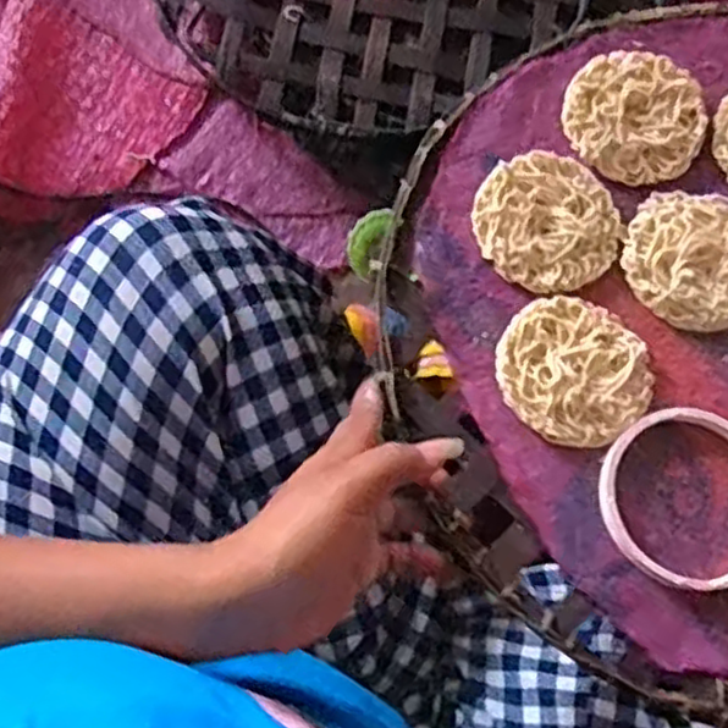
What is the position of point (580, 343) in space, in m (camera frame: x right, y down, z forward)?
(0.110, -0.010, 0.442)

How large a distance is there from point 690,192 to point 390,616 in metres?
0.293

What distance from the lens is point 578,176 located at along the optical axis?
0.471 m

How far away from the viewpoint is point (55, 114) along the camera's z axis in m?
0.704

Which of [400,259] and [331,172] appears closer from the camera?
[400,259]

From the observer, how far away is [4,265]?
0.668 metres

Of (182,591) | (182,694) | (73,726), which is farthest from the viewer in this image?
(182,591)

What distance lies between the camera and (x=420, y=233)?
0.456 m

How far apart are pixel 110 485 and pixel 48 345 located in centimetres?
8.2

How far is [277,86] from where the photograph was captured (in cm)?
67.4

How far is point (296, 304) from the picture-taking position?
0.496 m

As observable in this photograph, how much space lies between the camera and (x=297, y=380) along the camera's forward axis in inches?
18.91

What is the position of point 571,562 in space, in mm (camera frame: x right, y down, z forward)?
(99, 95, 419)

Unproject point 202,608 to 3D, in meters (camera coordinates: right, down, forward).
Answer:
(-0.062, 0.094, 0.337)

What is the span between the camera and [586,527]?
426 millimetres

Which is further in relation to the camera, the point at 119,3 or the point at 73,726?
the point at 119,3

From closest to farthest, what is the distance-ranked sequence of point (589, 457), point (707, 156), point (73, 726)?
point (73, 726) → point (589, 457) → point (707, 156)

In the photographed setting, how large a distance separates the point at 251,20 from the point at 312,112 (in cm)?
9.1

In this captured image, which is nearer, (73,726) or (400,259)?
(73,726)

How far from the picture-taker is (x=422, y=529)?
41.8 cm

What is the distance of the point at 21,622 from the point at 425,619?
0.251m

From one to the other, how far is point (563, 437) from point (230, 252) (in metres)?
0.205

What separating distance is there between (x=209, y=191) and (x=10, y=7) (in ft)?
0.751
